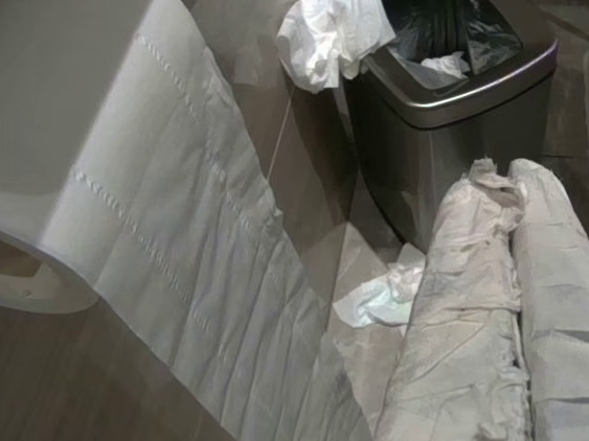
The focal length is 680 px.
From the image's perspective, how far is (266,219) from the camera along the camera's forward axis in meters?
0.311

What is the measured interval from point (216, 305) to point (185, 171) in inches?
2.20

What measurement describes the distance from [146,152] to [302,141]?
1.507 feet

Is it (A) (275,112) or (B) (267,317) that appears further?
(A) (275,112)

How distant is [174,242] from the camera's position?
237mm

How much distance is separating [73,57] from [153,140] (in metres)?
0.031

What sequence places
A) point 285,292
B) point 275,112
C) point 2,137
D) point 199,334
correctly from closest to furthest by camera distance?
point 2,137 → point 199,334 → point 285,292 → point 275,112

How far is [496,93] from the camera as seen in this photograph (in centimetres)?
62.8

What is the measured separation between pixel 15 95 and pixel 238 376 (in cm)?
14.0

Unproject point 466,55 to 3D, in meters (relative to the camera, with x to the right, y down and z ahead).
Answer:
(0.204, -0.196, 0.788)

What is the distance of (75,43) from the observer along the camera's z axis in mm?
215

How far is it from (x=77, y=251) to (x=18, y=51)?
64 millimetres

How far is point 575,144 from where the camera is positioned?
84.6cm

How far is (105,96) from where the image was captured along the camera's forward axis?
207 millimetres

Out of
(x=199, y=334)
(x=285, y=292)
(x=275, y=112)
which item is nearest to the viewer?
(x=199, y=334)

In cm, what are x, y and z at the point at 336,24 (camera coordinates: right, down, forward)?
(3.8, -17.2, 60.5)

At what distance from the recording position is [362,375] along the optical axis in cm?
75.3

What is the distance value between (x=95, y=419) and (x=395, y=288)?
0.455 meters

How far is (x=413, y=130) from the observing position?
0.660 metres

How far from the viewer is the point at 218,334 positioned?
0.272 m

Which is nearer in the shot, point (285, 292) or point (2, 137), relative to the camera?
point (2, 137)

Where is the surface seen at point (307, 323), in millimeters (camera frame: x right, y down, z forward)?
(8, 53, 355)

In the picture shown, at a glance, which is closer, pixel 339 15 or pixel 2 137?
pixel 2 137
